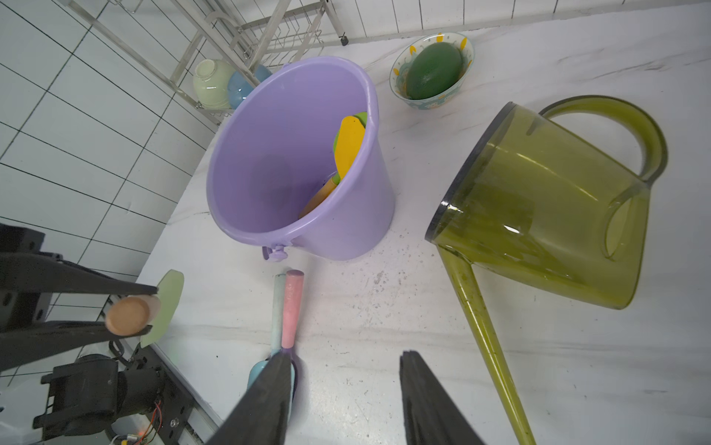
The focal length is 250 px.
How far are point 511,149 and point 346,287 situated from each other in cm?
25.6

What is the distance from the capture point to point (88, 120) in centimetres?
50.5

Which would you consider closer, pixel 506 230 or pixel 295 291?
pixel 506 230

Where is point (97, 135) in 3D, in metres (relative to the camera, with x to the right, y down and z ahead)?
(-0.519, -0.171, 0.520)

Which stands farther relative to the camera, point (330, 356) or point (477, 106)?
point (477, 106)

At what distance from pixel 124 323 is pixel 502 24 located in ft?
2.012

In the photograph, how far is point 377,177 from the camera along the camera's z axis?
259 millimetres

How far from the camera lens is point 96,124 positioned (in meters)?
0.514

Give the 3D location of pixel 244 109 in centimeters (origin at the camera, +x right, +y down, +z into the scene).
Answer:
(-12.6, -13.3, 31.4)

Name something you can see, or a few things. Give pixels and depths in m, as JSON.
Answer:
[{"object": "bucket", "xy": [347, 234], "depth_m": 0.277}, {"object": "purple shovel", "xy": [293, 308], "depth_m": 0.353}, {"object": "can", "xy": [547, 216], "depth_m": 0.215}]

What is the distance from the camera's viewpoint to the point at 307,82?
304 mm

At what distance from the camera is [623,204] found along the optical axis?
206 mm

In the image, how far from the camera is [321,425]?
31.7cm

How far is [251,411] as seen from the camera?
0.066 meters

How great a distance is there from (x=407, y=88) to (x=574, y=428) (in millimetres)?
415

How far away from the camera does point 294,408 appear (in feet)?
1.111

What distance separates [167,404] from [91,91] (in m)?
0.577

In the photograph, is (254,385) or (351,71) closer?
(254,385)
